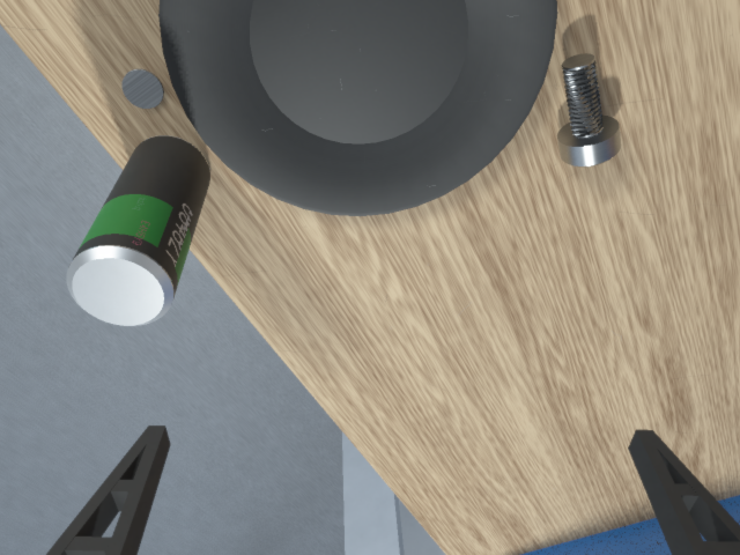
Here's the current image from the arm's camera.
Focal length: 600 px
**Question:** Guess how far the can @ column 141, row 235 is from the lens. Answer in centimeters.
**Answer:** Looks like 30.4 cm.

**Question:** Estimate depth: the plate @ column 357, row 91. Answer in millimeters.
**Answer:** It's 379 mm away.

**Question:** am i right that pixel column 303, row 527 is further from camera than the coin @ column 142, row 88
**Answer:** yes

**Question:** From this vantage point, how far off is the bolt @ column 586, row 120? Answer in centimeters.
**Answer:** Estimated at 37.5 cm.

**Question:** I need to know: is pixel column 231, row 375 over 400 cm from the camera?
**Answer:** no

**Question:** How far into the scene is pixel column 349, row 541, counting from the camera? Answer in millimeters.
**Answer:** The camera is 1582 mm from pixel column 349, row 541.

